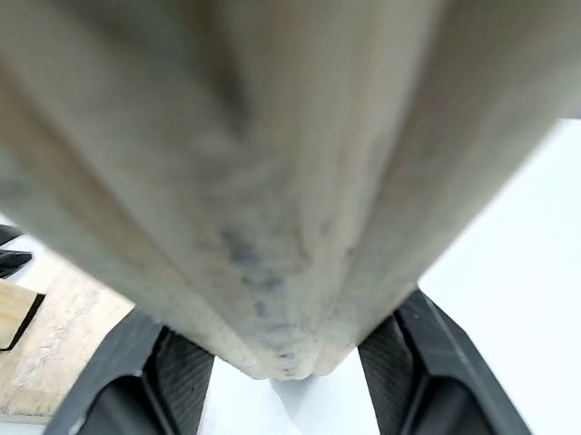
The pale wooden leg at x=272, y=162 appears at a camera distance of 1.4in.
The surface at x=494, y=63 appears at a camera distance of 1.1in.
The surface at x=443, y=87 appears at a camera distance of 1.2in.
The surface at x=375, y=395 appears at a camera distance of 2.8in.
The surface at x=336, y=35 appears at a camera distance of 1.0in.
